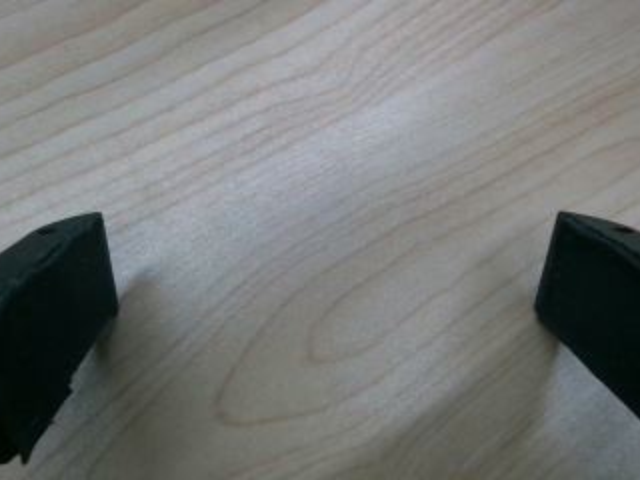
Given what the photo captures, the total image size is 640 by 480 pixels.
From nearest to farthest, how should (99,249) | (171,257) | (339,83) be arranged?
1. (99,249)
2. (171,257)
3. (339,83)

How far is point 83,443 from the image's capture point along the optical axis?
0.269 feet

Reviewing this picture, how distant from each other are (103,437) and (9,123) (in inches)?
3.29

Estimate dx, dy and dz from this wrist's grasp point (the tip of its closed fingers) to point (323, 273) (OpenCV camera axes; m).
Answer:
(-0.003, 0.005, -0.013)

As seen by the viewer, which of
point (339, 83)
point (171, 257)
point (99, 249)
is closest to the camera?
point (99, 249)

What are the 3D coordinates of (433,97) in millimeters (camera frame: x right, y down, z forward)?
(31, -39, 120)

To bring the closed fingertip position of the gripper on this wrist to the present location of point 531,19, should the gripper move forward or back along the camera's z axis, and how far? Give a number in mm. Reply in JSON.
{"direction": "forward", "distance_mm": 22}

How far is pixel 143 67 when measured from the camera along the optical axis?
0.118m

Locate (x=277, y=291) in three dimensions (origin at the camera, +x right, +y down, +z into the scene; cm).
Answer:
(-1.0, 1.1, 9.6)

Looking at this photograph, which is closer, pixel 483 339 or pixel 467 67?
pixel 483 339

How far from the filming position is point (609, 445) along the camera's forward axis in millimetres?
88

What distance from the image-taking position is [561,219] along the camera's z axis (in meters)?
0.081

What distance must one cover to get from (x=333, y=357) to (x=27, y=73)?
0.369 ft

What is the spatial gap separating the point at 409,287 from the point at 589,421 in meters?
0.044

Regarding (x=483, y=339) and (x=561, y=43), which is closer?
(x=483, y=339)

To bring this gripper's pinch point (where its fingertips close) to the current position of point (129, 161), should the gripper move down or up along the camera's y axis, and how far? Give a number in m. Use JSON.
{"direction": "up", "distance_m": 0.022}

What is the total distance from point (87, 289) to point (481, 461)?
8.1 centimetres

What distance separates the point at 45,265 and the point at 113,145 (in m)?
0.054

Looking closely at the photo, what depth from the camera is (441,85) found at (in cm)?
12.2

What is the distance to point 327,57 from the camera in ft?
0.404

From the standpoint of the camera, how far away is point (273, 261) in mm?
99

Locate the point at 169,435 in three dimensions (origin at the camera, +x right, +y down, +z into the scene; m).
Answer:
(-0.030, 0.039, 0.084)

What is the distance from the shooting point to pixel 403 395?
90 millimetres

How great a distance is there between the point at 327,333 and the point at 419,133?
5.8 centimetres

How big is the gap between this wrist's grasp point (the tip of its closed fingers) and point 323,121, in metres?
0.034

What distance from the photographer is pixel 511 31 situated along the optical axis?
0.131m

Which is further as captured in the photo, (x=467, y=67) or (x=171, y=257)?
(x=467, y=67)
